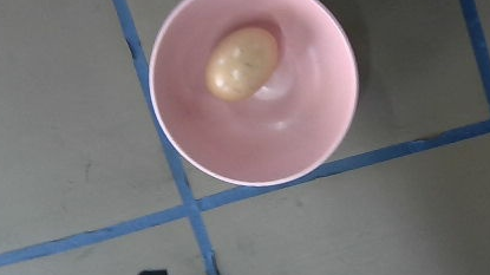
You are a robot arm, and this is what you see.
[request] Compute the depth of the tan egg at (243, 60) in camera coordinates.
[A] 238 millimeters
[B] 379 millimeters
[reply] B
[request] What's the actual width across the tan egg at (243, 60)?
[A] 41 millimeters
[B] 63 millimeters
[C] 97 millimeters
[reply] A
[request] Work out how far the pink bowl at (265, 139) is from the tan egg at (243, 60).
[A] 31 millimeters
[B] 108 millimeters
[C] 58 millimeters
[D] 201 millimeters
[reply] C
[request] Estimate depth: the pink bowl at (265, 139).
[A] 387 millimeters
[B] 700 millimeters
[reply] A
